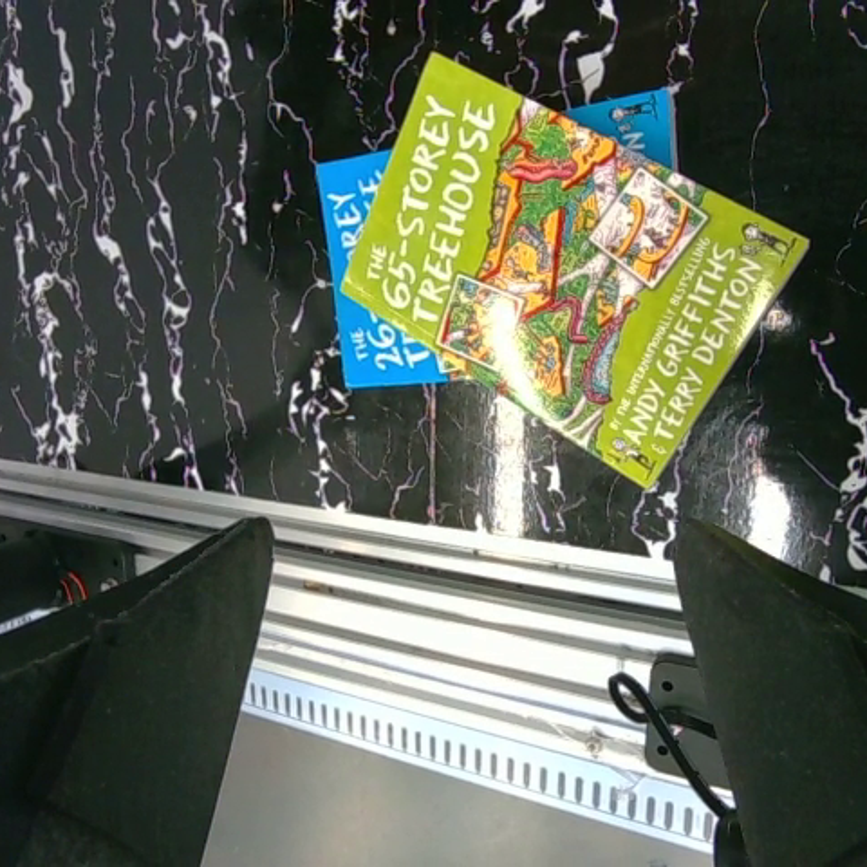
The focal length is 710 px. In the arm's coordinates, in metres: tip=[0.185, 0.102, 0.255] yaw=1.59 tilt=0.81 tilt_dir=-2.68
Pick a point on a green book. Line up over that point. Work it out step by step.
Green book: pixel (566, 270)
Where the gripper would land: (656, 420)
Offset right in the image ≈ -0.044 m
Offset up in the image ≈ 0.070 m
Image right, in the arm's axes = (cos(yaw), sin(yaw)) = (cos(1.59), sin(1.59)) = (-0.019, 1.000)
Image up, in the arm's axes = (-sin(yaw), cos(yaw)) = (-1.000, -0.019)
Move = offset right × image right + offset up × image up = -0.044 × (-0.019, 1.000) + 0.070 × (-1.000, -0.019) = (-0.069, -0.045) m
Goal = tip + move = (0.185, 0.102) + (-0.069, -0.045) = (0.116, 0.057) m
Length of the move = √((-0.069)² + (-0.045)²) = 0.082 m
Lined up before the move (within 0.02 m)? 0.082 ≥ 0.02, so no
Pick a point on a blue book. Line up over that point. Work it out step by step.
Blue book: pixel (382, 356)
Where the gripper would land: (656, 420)
Offset right in the image ≈ -0.162 m
Offset up in the image ≈ 0.028 m
Image right, in the arm's axes = (cos(yaw), sin(yaw)) = (cos(1.59), sin(1.59)) = (-0.019, 1.000)
Image up, in the arm's axes = (-sin(yaw), cos(yaw)) = (-1.000, -0.019)
Move = offset right × image right + offset up × image up = -0.162 × (-0.019, 1.000) + 0.028 × (-1.000, -0.019) = (-0.025, -0.163) m
Goal = tip + move = (0.185, 0.102) + (-0.025, -0.163) = (0.160, -0.061) m
Length of the move = √((-0.025)² + (-0.163)²) = 0.165 m
Lined up before the move (within 0.02 m)? 0.165 ≥ 0.02, so no
